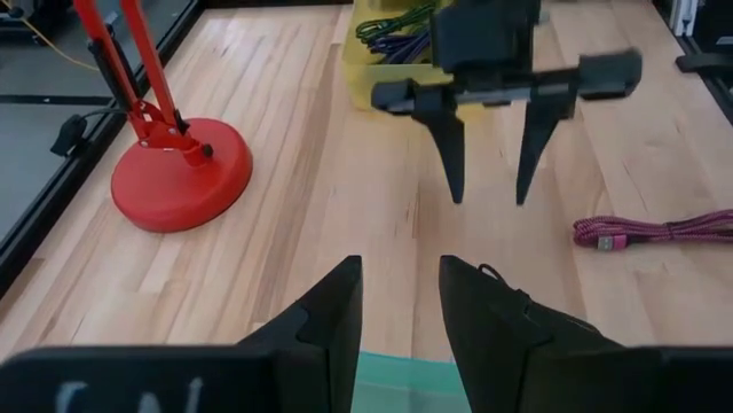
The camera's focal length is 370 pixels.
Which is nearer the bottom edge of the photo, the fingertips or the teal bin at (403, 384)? the teal bin at (403, 384)
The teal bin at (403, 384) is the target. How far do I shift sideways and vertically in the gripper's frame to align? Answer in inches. right: 0.6 inches, down: 6.4 inches
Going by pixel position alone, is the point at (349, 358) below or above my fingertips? below
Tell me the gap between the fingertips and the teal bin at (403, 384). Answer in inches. 8.0 inches
